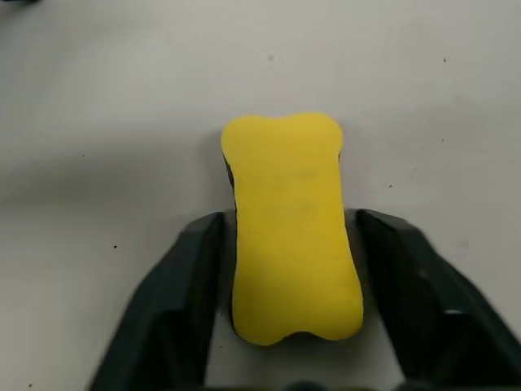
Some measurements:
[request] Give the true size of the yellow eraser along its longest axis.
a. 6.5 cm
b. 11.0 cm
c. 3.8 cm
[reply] a. 6.5 cm
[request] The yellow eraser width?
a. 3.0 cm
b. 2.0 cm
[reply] a. 3.0 cm
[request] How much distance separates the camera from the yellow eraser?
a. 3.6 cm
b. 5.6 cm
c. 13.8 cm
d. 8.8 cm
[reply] d. 8.8 cm
